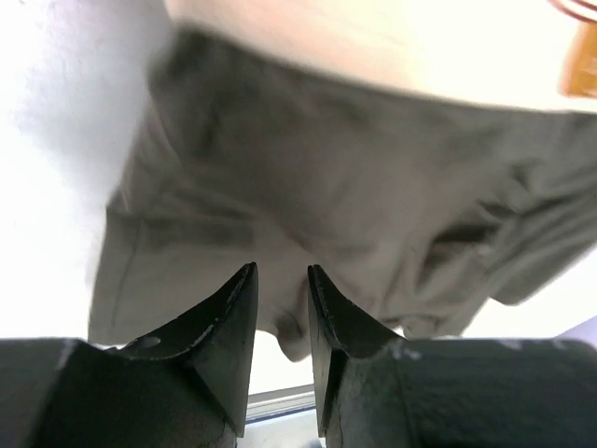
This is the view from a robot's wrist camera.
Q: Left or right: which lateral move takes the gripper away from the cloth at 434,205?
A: left
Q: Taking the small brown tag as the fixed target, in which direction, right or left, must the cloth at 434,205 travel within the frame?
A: right
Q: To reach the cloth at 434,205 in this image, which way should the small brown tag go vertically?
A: down
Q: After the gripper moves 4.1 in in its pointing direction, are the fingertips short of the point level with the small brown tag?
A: no
